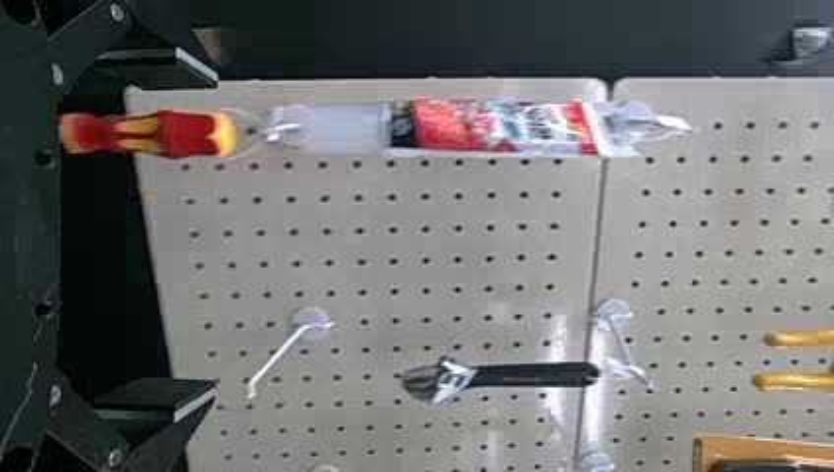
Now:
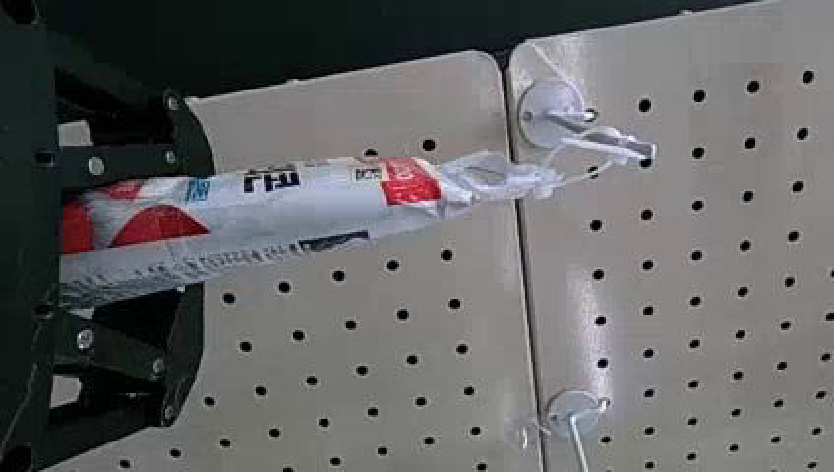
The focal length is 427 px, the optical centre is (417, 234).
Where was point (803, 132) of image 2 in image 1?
[777, 158]
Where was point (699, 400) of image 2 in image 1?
[692, 323]
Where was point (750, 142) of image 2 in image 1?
[745, 159]
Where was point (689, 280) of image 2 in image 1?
[697, 239]
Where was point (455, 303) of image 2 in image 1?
[554, 226]
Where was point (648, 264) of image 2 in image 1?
[673, 223]
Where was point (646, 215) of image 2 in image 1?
[677, 191]
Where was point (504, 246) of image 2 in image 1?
[590, 196]
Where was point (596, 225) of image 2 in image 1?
[646, 192]
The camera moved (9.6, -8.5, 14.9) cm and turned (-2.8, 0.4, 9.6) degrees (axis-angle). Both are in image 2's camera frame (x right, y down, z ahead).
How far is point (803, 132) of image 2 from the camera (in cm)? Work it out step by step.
Same point in image 1: (777, 158)
Lens distortion: small
Without the rotation = (777, 158) rotated by (2.8, -0.4, -9.6) degrees = (757, 77)
Disparity in y = 77 − 132 = -55 px
Pixels from centre = 77 − 234 = -157 px
Depth = (focal length × move down − pixels from centre × move ahead) / disparity = (427 × (-8.5) − (-157) × 14.9) / (-55) = (-3629.5 − (-2339.3)) / (-55) = -1290.2 / (-55) = 23.5 cm
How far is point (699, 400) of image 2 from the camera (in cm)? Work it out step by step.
Same point in image 1: (692, 323)
Lens distortion: small
Without the rotation = (692, 323) rotated by (2.8, -0.4, -9.6) degrees = (695, 255)
Disparity in y = 255 − 400 = -145 px
Pixels from centre = 255 − 234 = 21 px
Depth = (focal length × move down − pixels from centre × move ahead) / disparity = (427 × (-8.5) − 21 × 14.9) / (-145) = (-3629.5 − 312.9) / (-145) = -3942.4 / (-145) = 27.2 cm
